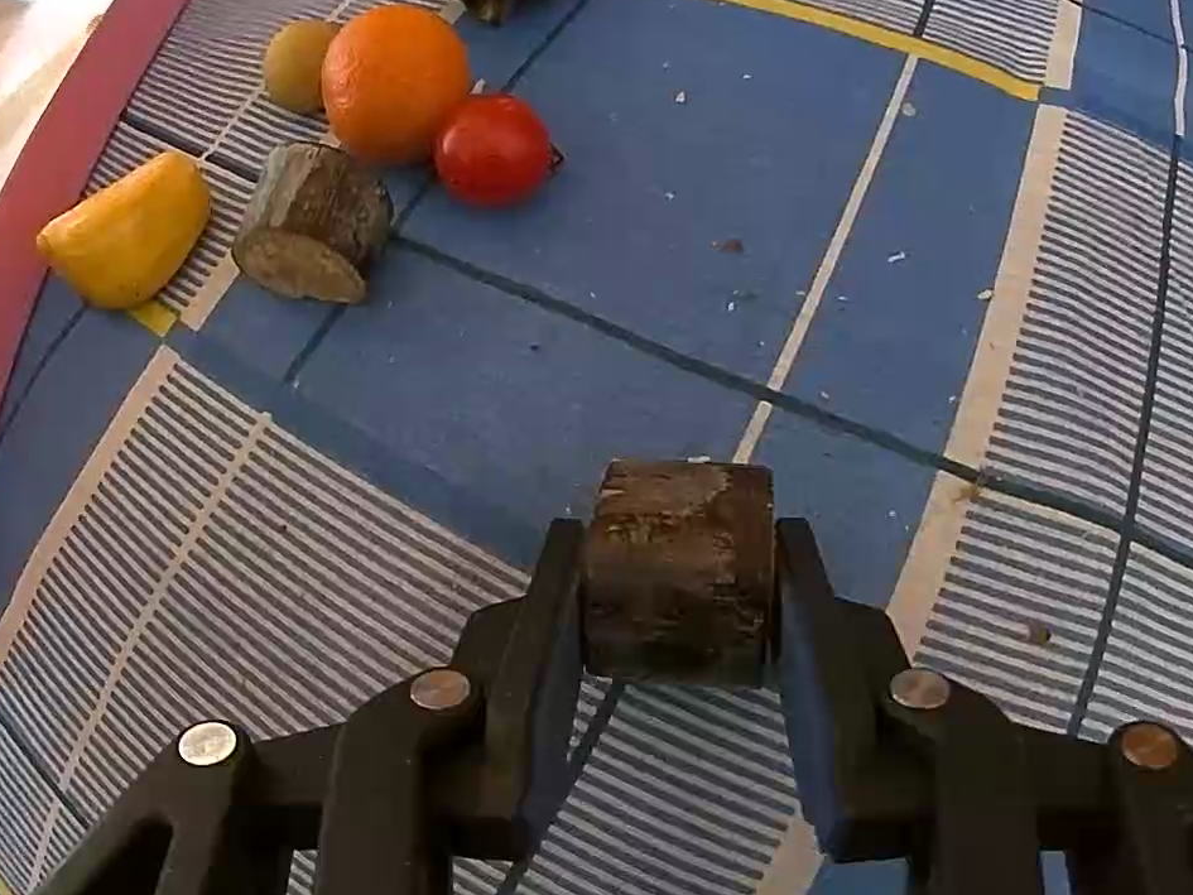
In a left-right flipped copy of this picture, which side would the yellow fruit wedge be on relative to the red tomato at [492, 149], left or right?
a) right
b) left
a
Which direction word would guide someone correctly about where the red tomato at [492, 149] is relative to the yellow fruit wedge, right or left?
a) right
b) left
a
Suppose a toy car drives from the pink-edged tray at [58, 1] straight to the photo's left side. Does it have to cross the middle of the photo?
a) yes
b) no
b
